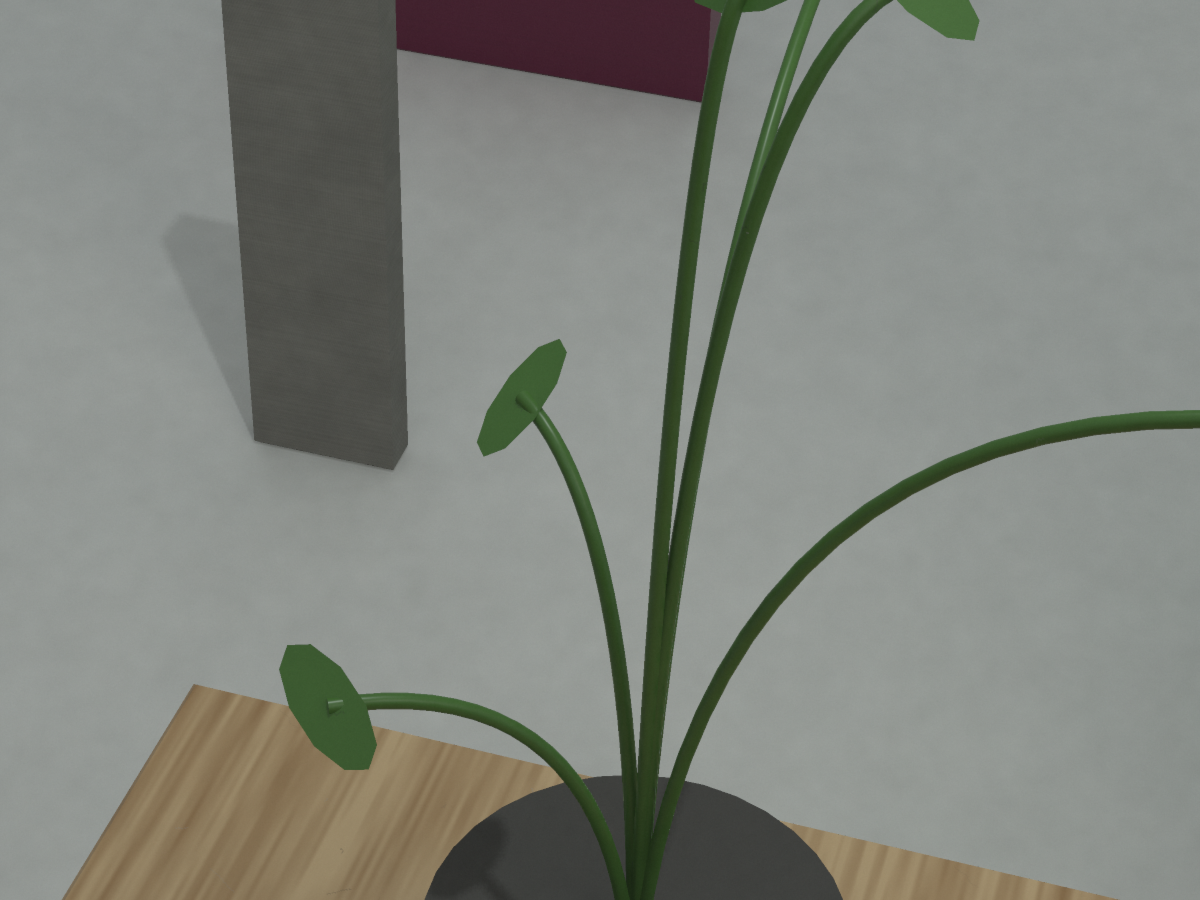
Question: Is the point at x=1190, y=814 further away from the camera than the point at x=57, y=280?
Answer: No.

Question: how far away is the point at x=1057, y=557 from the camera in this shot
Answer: Approx. 2.20 metres.

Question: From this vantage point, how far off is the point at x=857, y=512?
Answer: Approx. 0.60 metres.

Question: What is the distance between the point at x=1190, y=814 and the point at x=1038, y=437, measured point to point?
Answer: Approx. 1.47 metres.

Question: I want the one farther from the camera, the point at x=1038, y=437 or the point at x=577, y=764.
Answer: The point at x=577, y=764.

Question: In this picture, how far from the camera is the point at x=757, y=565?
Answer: Approx. 2.19 metres.

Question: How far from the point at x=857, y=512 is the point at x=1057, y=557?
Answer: Approx. 1.63 metres.

